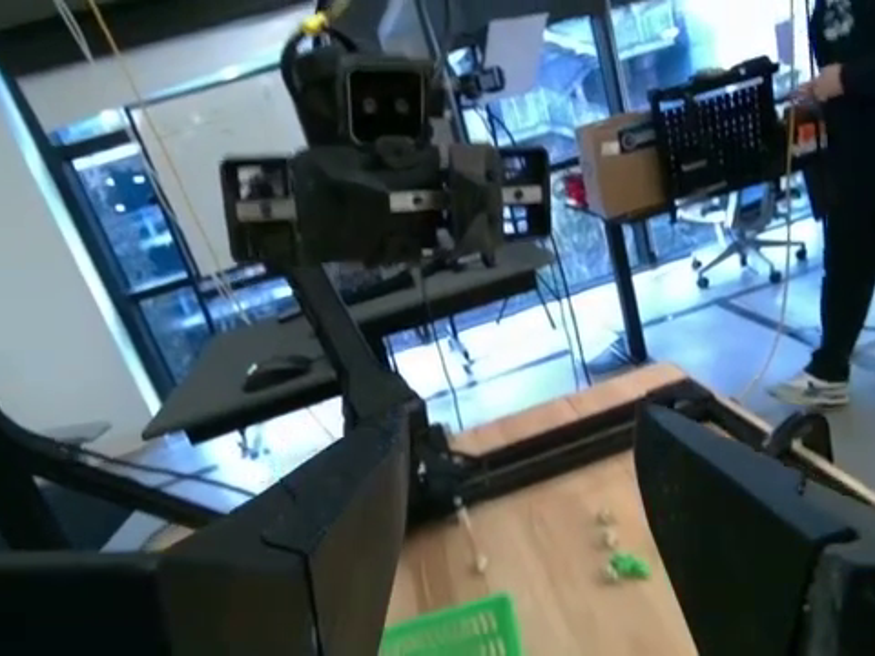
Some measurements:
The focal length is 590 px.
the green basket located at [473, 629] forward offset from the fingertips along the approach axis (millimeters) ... 248
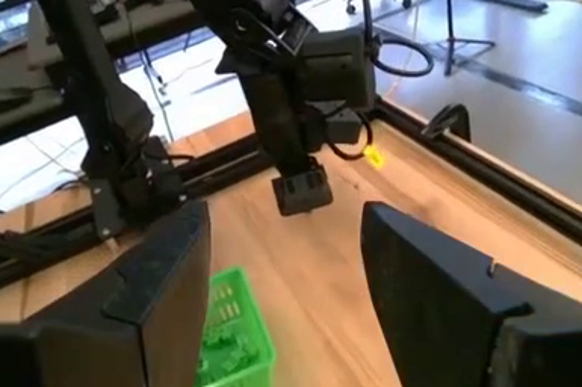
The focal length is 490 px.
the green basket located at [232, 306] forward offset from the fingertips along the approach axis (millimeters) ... 291
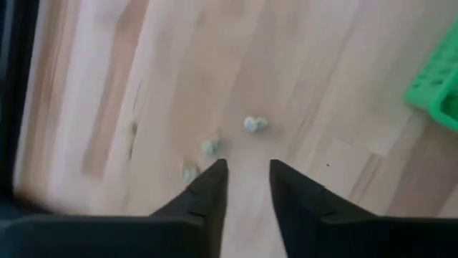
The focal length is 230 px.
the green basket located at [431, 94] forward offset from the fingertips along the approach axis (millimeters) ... 27
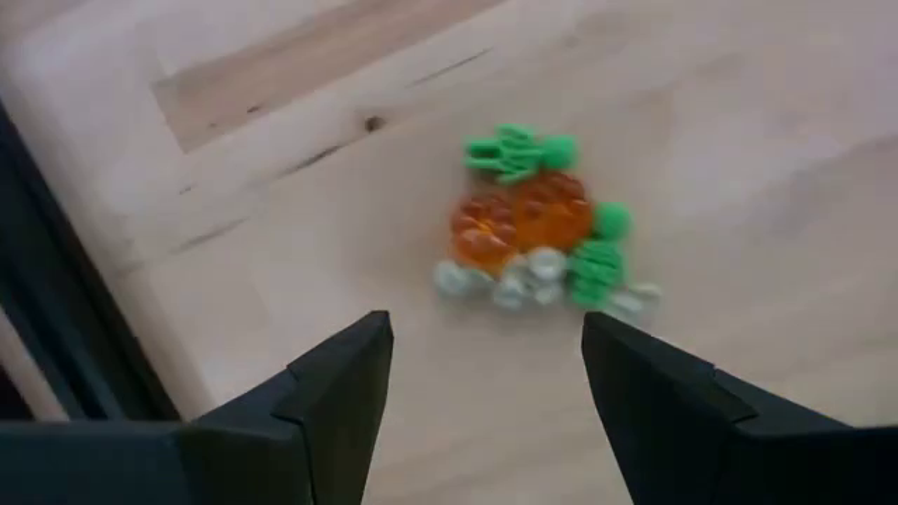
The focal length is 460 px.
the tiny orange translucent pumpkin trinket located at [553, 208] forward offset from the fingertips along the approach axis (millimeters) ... 48
